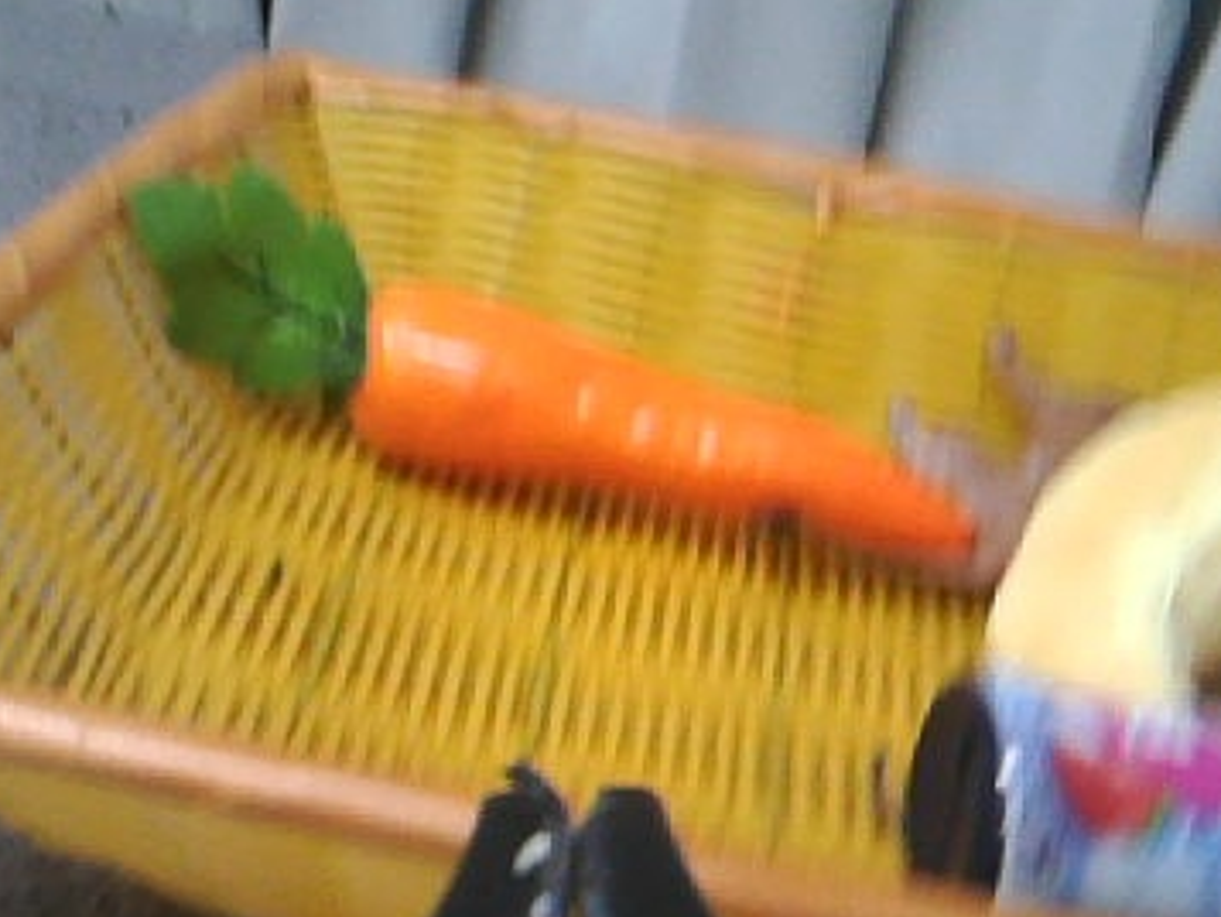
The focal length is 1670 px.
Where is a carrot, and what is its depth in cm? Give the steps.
Pixel: (460, 381)
Opposite edges: (139, 235), (873, 554)
Apparent size = √((873 - 139)² + (554 - 235)²) = 800 px
Actual size ≈ 17.0 cm
Depth = focal length · actual size / apparent size = 1670 · 17.0 / 800 = 35.5 cm
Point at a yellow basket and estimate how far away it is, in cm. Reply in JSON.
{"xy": [237, 658], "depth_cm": 31.0}
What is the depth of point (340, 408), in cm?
38.6
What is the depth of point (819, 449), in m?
0.36
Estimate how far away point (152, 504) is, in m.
0.33
